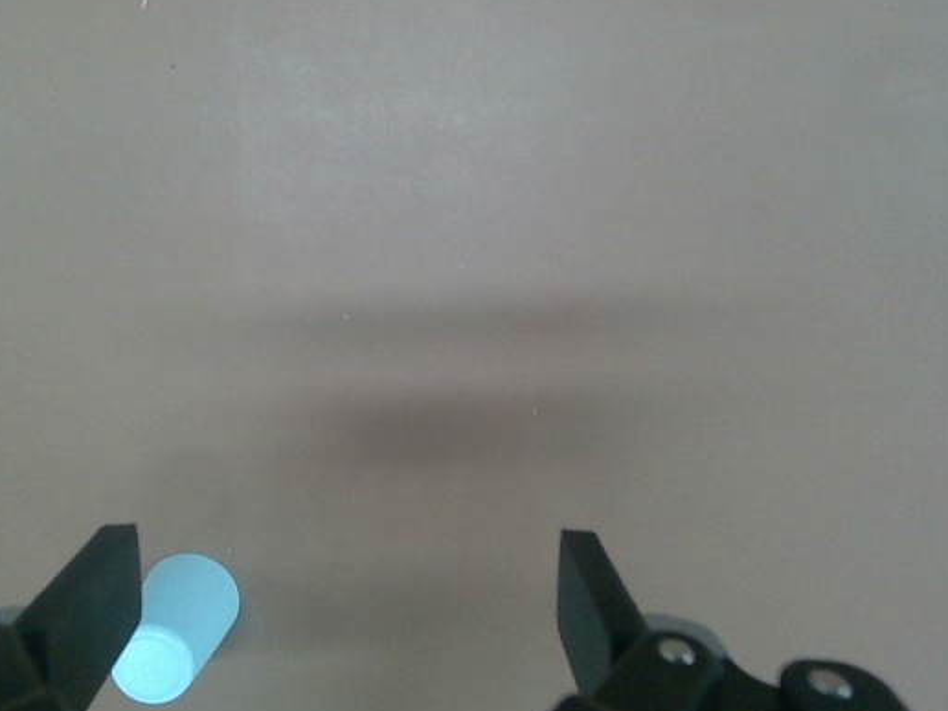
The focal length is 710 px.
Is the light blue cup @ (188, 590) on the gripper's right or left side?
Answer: left
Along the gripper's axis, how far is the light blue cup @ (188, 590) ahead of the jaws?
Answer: approx. 0.322 metres
